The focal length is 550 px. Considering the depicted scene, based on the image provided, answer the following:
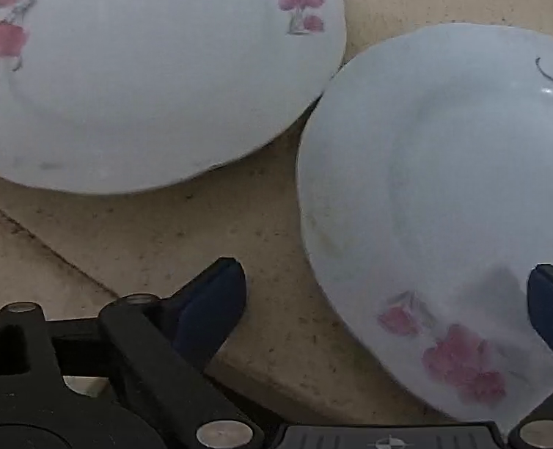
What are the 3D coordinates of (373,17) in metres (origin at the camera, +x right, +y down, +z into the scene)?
(0.044, -0.096, 0.241)

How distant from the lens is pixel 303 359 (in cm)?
15.9

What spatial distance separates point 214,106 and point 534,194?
4.74 inches

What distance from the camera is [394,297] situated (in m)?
0.15

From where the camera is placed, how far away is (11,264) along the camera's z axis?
173 mm

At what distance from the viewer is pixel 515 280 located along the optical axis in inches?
6.45

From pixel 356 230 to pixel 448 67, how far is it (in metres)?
0.09

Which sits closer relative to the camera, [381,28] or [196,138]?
[196,138]

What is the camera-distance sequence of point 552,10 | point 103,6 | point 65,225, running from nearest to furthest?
point 65,225 → point 103,6 → point 552,10

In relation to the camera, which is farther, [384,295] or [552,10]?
[552,10]

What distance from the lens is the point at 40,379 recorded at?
0.255 ft

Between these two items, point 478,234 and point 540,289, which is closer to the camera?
point 540,289

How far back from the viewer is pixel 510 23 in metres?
0.24

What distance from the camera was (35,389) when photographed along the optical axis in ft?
0.25

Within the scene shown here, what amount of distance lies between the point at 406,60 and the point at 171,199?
0.341 feet

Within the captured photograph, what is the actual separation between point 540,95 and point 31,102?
0.21 meters

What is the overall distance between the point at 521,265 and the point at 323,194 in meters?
0.07

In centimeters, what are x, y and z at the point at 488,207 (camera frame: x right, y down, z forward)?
(7.2, -0.5, 17.8)

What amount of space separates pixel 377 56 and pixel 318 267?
0.09 m

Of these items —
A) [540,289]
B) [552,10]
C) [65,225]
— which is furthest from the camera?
[552,10]

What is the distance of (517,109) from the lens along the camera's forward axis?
20.2cm

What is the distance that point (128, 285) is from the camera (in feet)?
0.56

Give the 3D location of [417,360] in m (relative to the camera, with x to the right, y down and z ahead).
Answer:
(0.037, 0.038, 0.144)
